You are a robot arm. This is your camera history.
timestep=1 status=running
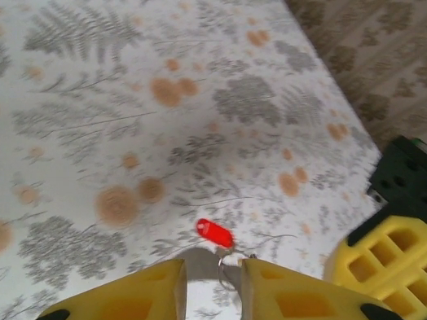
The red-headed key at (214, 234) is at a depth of 35.3 centimeters.
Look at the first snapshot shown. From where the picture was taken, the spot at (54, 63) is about 33.8 centimeters away.
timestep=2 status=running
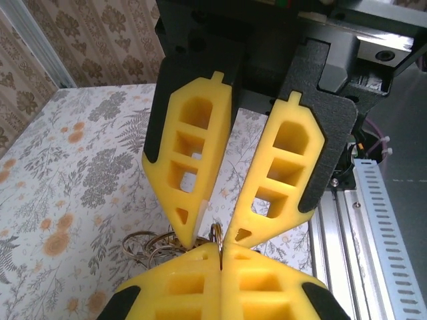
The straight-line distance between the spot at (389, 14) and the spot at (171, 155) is 9.0 centimeters.
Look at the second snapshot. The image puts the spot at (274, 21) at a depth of 8.8 centimeters.
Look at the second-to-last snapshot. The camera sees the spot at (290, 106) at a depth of 57.3 centimeters.
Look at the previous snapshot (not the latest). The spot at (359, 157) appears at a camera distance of 63.7 centimeters.
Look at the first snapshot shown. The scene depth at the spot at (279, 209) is 43.5 centimeters.
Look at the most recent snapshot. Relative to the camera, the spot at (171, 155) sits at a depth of 9.6 centimeters.
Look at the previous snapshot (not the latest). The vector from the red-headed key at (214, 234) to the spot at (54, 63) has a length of 25.6 centimeters.
